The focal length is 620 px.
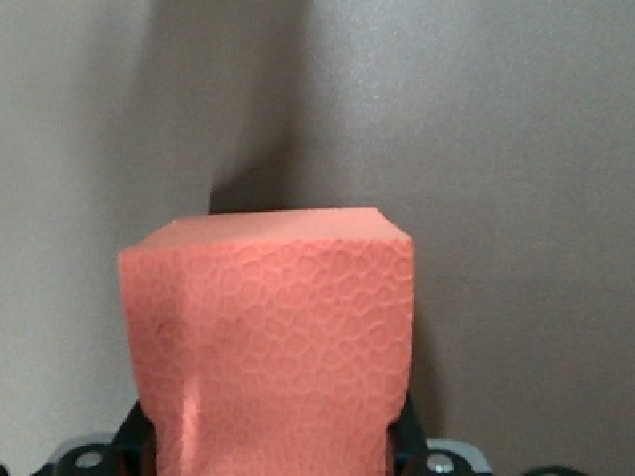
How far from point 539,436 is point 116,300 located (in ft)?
0.45

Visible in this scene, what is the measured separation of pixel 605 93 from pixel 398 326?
0.363 feet

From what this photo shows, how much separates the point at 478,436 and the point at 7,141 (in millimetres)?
181

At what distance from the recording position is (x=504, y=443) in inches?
7.33

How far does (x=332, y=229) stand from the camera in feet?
0.46

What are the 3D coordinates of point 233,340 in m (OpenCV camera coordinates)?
(-0.017, 0.020, 0.127)

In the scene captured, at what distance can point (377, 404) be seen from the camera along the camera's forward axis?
0.13 metres

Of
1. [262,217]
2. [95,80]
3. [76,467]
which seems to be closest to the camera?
[76,467]

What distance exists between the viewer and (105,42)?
0.683 ft

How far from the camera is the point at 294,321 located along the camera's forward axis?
12.7 cm

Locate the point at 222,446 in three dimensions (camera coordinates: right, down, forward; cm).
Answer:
(-2.0, 4.2, 13.0)

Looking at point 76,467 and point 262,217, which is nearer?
point 76,467

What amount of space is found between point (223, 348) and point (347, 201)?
0.08 m

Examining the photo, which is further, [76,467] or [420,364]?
[420,364]

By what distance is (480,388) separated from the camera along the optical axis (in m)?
0.19

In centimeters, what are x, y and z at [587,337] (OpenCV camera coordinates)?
(7.9, 2.9, 18.4)

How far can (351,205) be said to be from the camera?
0.639 feet

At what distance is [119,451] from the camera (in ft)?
0.40

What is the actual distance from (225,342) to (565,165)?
119mm

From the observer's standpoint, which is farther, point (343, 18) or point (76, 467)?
point (343, 18)

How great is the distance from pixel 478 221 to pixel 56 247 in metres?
0.14

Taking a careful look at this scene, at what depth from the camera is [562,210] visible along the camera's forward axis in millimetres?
186

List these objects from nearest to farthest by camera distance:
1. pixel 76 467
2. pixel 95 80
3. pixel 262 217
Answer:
1. pixel 76 467
2. pixel 262 217
3. pixel 95 80
